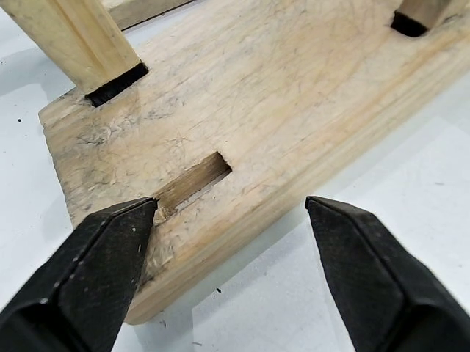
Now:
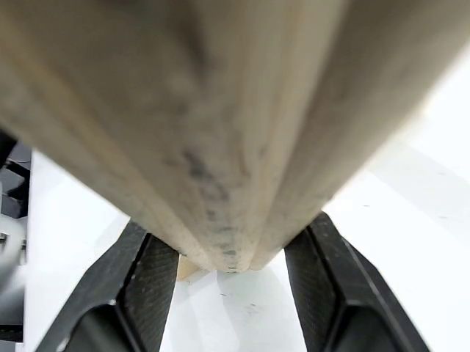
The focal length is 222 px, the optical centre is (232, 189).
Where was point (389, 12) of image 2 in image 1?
out of view
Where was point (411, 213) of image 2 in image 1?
out of view
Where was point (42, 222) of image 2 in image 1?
out of view
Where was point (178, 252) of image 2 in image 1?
on the gripper
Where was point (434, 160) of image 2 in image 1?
out of view
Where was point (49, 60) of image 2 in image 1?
out of view
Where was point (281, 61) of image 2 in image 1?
out of view
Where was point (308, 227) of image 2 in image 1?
on the gripper
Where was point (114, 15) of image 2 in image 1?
out of view
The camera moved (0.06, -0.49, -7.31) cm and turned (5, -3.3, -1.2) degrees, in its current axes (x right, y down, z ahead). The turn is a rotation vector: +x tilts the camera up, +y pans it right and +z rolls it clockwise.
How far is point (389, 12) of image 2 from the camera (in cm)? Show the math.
Same point in image 1: out of view, so can't triangulate
Estimated depth ≈ 2.7 cm
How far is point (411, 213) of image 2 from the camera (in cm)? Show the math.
Same point in image 1: out of view, so can't triangulate
Estimated depth ≈ 14.9 cm
